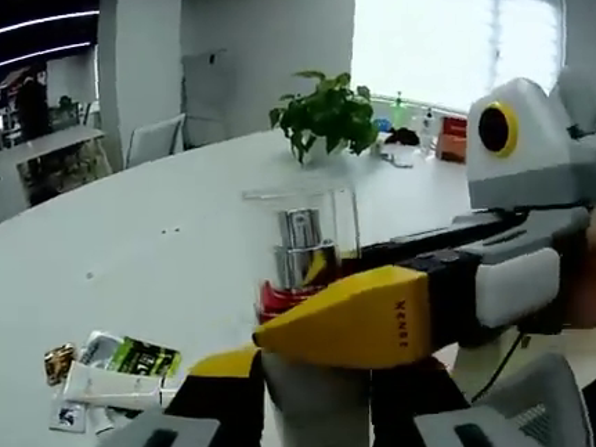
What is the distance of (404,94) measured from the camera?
2.135m

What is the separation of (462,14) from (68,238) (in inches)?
104.74

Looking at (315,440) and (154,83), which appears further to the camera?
(154,83)

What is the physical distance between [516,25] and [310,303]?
254.0cm

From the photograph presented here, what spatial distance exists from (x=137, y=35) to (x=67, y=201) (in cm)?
224.5

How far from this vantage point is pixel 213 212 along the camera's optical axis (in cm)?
71.2

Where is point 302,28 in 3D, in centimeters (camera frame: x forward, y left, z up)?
(232.6, -1.8, 184.0)

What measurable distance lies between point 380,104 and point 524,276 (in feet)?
8.022

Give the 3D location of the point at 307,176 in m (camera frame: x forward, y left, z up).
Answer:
(0.950, -0.031, 0.154)

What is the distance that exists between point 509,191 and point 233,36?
3452mm

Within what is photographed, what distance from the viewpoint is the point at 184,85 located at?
11.168ft

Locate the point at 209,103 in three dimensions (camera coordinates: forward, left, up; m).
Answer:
(3.297, 1.113, 1.478)

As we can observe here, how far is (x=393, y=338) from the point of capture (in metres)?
0.070

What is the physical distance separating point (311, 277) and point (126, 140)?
295.6 cm

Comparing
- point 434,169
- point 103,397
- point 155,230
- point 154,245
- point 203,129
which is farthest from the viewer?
point 203,129

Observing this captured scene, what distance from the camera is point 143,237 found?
0.597m

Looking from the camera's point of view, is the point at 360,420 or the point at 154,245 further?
the point at 154,245

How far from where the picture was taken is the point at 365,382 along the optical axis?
3.52 inches

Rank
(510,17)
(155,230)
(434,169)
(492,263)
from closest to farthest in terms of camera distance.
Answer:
(492,263) < (155,230) < (434,169) < (510,17)

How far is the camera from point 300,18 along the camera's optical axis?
228.9cm

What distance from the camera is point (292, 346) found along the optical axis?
80mm

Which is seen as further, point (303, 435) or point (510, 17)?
point (510, 17)

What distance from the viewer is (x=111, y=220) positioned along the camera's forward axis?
2.156 feet
